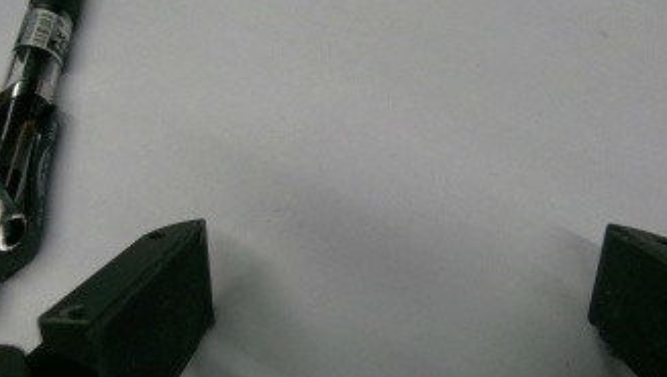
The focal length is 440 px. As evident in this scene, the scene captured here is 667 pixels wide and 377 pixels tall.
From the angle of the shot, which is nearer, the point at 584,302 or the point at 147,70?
the point at 584,302

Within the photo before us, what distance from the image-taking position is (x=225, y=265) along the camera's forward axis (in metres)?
0.104

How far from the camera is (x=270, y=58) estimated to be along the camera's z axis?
13.8 cm

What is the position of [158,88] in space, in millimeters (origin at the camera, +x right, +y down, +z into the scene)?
(-51, -29, 133)

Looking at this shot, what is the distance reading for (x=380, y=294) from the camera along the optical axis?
0.324ft

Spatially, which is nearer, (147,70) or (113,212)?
(113,212)

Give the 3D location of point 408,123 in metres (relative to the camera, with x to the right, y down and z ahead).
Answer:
(0.021, -0.018, 0.123)

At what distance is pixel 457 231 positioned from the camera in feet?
0.348

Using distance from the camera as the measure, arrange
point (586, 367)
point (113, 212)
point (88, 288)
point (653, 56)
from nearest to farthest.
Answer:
point (88, 288)
point (586, 367)
point (113, 212)
point (653, 56)

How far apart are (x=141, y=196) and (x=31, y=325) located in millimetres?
37

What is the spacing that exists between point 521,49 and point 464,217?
0.209 feet

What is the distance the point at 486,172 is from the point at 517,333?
4.2 centimetres

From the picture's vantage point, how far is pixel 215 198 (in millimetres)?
113

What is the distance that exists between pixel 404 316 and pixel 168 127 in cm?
8.1

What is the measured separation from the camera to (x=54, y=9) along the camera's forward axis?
5.43 inches

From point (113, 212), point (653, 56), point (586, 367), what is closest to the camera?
point (586, 367)

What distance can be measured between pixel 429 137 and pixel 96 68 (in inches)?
3.99

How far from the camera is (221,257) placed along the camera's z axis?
105 millimetres

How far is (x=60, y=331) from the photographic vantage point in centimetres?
5.5

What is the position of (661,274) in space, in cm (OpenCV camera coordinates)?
(5.2, 1.3, 6.6)

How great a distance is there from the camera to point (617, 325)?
0.076 metres

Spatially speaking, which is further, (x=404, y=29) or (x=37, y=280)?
(x=404, y=29)

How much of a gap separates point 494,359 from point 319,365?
0.037 metres
